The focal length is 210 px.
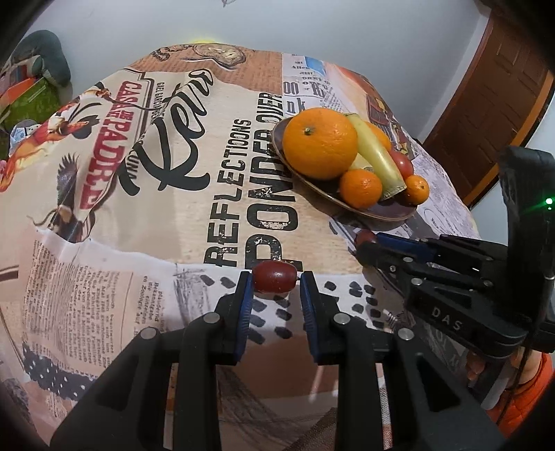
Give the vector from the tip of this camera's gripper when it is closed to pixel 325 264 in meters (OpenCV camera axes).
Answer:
(0.036, -0.003, 0.027)

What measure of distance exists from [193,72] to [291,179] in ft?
0.900

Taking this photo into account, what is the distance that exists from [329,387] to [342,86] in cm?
52.1

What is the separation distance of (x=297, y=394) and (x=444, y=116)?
7.691ft

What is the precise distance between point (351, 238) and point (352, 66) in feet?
4.824

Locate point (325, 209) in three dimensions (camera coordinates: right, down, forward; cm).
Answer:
(4.3, -1.3, 19.1)

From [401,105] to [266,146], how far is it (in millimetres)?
1869

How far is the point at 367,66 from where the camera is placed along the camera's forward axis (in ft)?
3.563

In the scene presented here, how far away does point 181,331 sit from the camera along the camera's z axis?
70 millimetres

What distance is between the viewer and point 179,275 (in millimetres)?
129

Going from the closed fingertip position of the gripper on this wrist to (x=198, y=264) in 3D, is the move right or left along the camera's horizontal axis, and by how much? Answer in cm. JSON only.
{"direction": "left", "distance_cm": 5.4}

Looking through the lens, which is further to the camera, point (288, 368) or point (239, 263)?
point (239, 263)

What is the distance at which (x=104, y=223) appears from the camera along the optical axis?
12.2 centimetres

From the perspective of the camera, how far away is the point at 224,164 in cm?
19.4

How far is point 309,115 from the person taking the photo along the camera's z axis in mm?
158

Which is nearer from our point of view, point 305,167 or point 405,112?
point 305,167

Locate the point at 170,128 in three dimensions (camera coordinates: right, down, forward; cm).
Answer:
(-11.9, -10.5, 19.7)

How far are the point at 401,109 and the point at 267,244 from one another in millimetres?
1991

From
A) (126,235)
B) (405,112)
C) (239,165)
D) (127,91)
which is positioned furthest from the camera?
(405,112)

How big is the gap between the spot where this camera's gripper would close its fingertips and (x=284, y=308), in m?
0.021

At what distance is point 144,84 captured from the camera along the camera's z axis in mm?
244

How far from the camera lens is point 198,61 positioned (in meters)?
0.299

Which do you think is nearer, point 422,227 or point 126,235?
point 126,235

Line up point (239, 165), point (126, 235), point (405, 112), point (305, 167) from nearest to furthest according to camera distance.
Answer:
point (126, 235) → point (305, 167) → point (239, 165) → point (405, 112)

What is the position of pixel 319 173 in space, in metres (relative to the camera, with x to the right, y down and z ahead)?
(0.034, -0.041, 0.169)

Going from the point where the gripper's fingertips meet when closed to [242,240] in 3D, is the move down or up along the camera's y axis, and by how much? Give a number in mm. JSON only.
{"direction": "up", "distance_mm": 22}

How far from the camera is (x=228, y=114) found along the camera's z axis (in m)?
0.259
